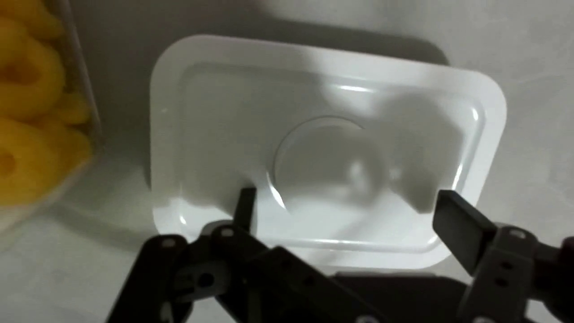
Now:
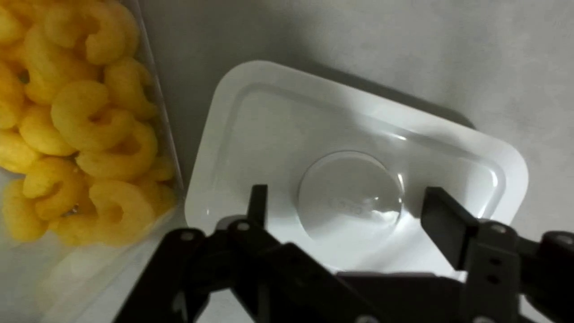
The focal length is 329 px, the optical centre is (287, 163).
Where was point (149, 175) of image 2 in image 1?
[54, 115]
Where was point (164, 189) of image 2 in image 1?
[76, 134]
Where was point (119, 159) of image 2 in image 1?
[6, 90]
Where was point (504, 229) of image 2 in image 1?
on the gripper
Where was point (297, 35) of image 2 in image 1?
out of view
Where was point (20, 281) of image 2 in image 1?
out of view
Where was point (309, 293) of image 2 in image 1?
on the gripper
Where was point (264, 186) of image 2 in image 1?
on the gripper
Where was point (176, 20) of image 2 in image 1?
out of view
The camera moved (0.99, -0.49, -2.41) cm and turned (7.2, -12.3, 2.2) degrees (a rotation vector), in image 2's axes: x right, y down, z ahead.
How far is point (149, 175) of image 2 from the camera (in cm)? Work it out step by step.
Same point in image 1: (54, 115)
Lens distortion: small
Corrected for the turn = (54, 115) rotated by (-7.2, 12.3, -2.2) degrees = (148, 166)
Shift in y = 166 - 175 = -9 px, too small to triangulate
Estimated depth: about 17.9 cm
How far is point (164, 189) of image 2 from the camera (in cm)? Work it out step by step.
Same point in image 1: (76, 134)
Lens distortion: small
Corrected for the turn = (76, 134) rotated by (-7.2, 12.3, -2.2) degrees = (165, 182)
Shift in y = 182 - 189 = -7 px, too small to triangulate
Estimated depth: about 18.7 cm
